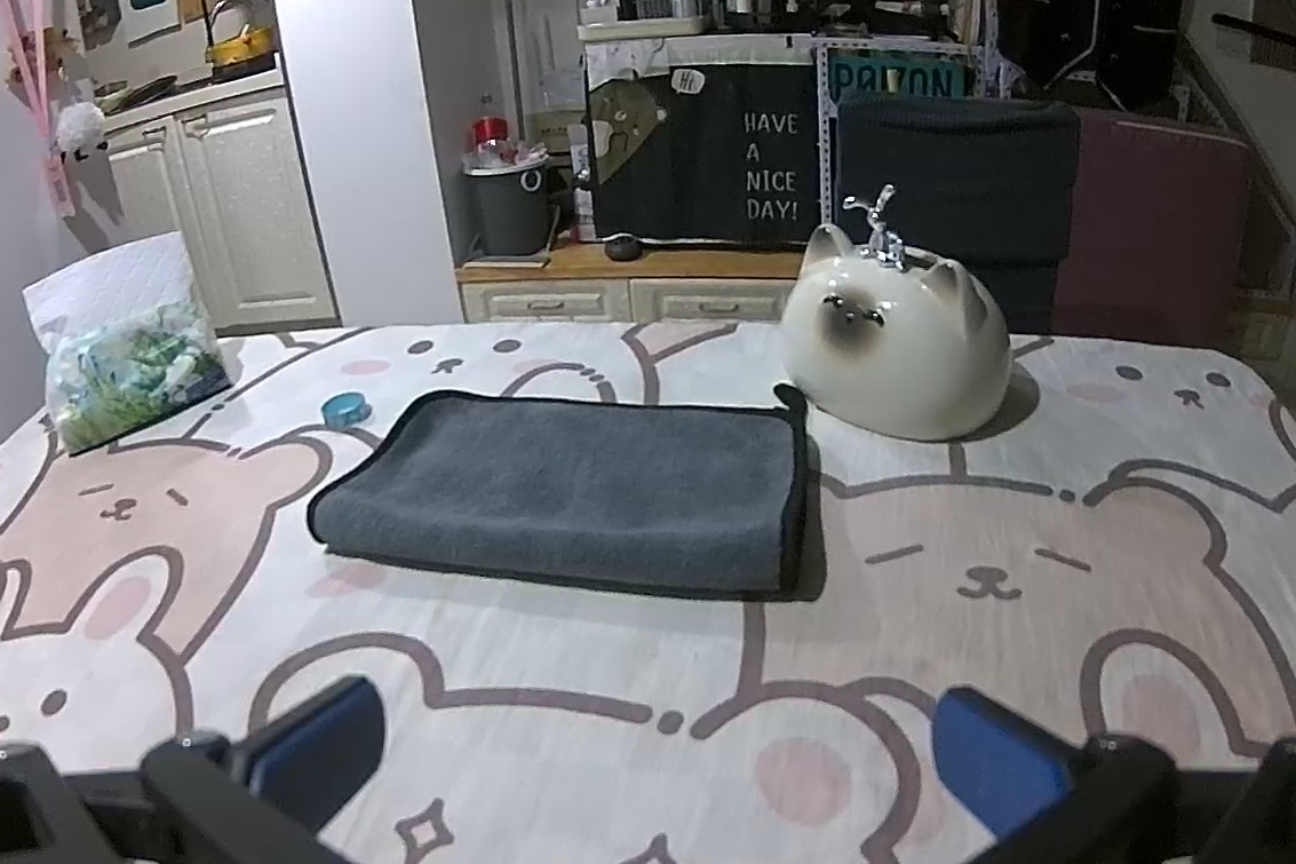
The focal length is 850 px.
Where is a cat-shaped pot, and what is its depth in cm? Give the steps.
Position in the image: (905, 355)
Edge pixels: (871, 430), (920, 267)
Apparent size = √((920 − 871)² + (430 − 267)²) = 170 px
Real size ≈ 11.5 cm
Depth = focal length × real size / apparent size = 850 × 11.5 / 170 = 57.5 cm
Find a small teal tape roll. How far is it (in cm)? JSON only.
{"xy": [347, 412], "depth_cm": 63.8}
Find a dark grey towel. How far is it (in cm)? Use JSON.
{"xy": [670, 499], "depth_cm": 50.6}
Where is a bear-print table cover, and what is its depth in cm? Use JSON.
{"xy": [1147, 556], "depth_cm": 44.3}
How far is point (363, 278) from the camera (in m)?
2.353
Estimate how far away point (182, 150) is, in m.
2.182
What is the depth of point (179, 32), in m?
2.348
